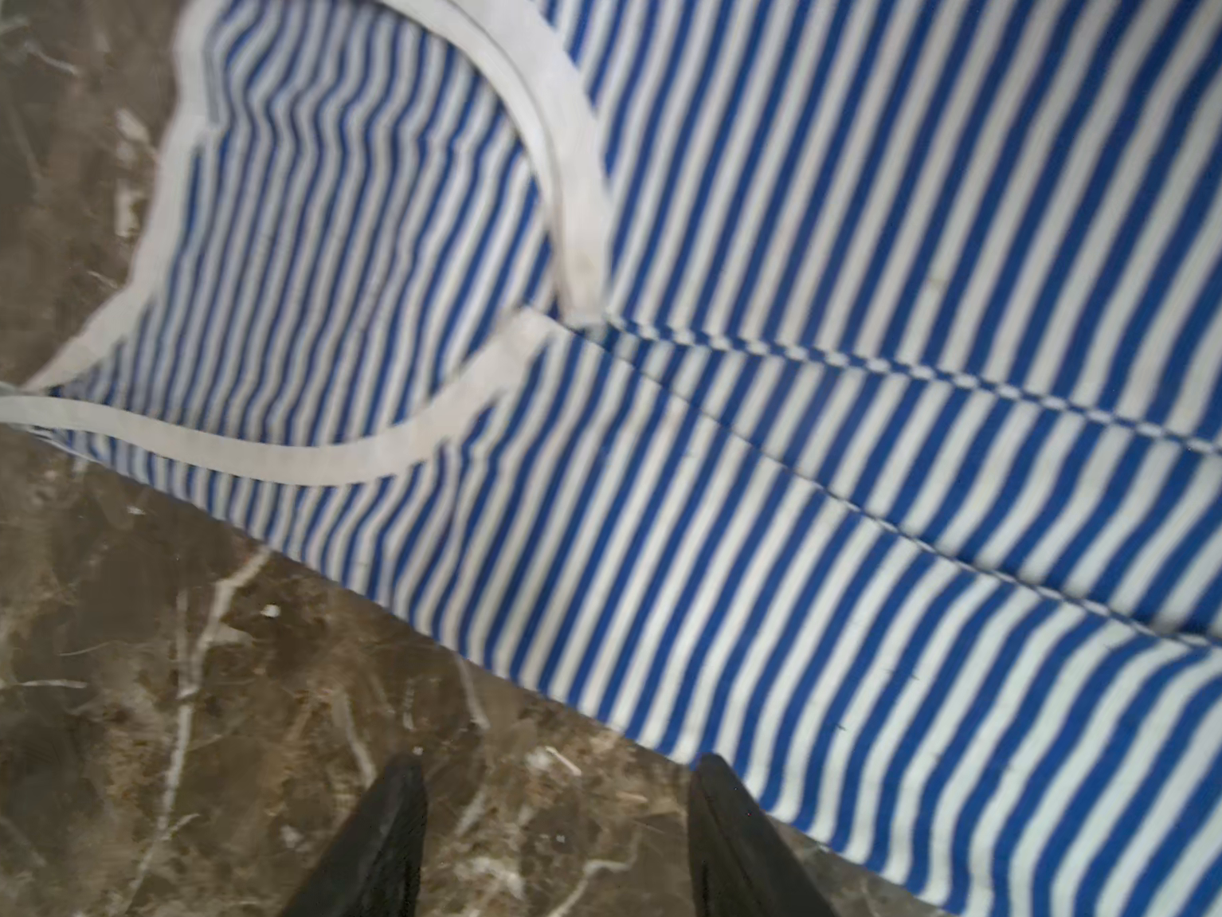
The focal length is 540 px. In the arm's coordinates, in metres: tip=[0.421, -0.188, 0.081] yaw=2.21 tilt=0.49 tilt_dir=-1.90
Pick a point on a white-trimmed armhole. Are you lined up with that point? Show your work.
White-trimmed armhole: at (506, 45)
Spot straight below the gripper: (621, 640)
Offset right in the image ≈ -0.032 m
Offset up in the image ≈ 0.160 m
Image right, in the arm's axes = (cos(yaw), sin(yaw)) = (cos(2.21), sin(2.21)) = (-0.597, 0.803)
Image up, in the arm's axes = (-sin(yaw), cos(yaw)) = (-0.803, -0.597)
Move = offset right · image right + offset up · image up = -0.032 · (-0.597, 0.803) + 0.160 · (-0.803, -0.597) = (-0.109, -0.121) m
Goal = tip + move = (0.421, -0.188) + (-0.109, -0.121) = (0.312, -0.309) m
Distance to move = √((-0.109)² + (-0.121)²) = 0.163 m
Lined up (within 0.02 m)? 0.163 ≥ 0.02, so no
